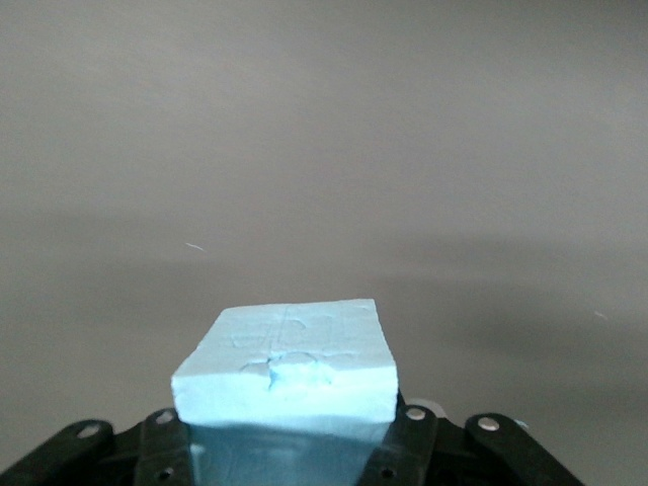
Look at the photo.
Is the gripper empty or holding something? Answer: holding something
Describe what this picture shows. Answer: A black robotic gripper holds a pale blue, foam-like block with a dented edge in front of a plain grey surface.
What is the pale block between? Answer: the two black gripper fingers
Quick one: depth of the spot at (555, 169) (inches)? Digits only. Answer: 14.5
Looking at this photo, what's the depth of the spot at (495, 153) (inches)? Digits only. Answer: 14.4
